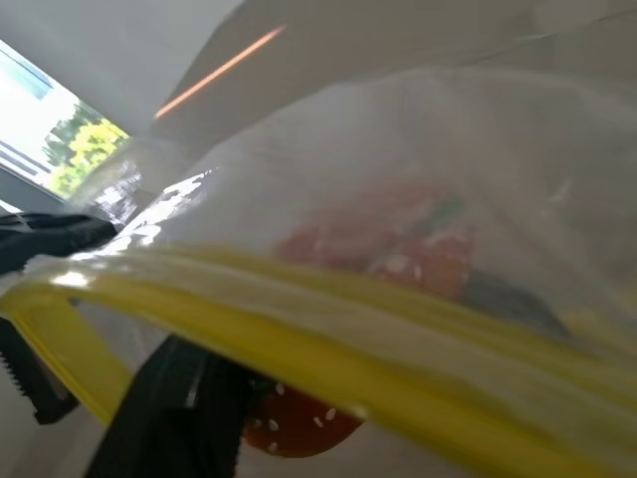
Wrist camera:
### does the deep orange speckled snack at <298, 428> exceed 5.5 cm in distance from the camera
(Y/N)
Y

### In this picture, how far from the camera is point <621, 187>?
13.0 cm

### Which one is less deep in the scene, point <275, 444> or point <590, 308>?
point <275, 444>

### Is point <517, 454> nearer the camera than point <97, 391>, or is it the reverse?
point <517, 454>

